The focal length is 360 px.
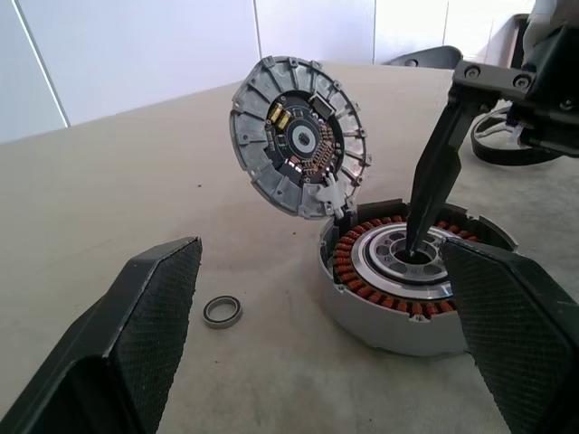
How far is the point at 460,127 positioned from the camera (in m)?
0.152

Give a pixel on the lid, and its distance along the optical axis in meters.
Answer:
(298, 136), 0.174 meters

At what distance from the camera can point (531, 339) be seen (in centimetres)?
6.4

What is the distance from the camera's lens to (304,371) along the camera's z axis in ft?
0.513

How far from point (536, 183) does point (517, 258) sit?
27.3 cm

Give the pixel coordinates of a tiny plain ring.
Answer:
[222, 312]

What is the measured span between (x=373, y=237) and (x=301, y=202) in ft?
0.145

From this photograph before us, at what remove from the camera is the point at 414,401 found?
14.0cm

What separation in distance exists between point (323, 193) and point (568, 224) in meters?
0.192

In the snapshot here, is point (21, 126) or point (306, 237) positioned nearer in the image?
point (306, 237)

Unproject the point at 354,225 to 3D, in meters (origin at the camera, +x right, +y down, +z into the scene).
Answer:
(0.037, 0.003, 0.201)

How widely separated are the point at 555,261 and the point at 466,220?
0.081 metres

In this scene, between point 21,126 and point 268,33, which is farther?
point 268,33

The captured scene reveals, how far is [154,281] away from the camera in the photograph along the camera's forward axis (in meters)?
0.070

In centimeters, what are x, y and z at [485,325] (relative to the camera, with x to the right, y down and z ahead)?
(4.4, 2.4, 7.9)

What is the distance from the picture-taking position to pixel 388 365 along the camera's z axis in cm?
15.4

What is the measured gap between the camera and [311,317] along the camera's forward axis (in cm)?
18.3

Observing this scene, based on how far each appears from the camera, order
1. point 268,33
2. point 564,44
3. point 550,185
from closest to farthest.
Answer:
1. point 564,44
2. point 550,185
3. point 268,33

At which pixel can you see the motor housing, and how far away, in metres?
[398, 312], 0.145 metres

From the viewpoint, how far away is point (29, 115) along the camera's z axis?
520 mm
